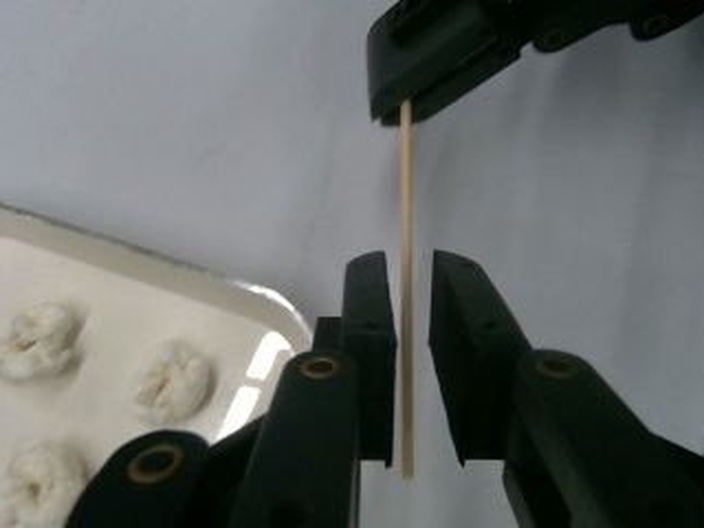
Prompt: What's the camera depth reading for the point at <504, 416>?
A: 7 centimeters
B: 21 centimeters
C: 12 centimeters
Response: A

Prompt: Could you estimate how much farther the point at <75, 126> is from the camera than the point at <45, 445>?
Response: 4 centimeters

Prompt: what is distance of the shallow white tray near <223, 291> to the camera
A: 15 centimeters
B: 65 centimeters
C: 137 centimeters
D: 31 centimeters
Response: A

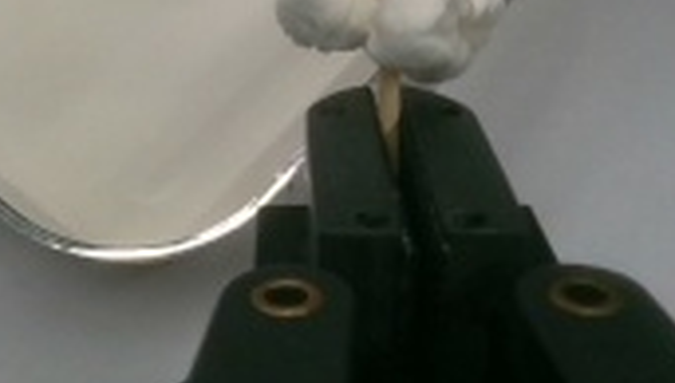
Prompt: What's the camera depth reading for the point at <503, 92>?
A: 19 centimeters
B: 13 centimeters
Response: A

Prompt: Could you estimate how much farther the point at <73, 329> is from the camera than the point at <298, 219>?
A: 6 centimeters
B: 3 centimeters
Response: A

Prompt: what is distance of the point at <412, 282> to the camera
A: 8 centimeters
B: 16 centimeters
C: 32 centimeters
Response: A

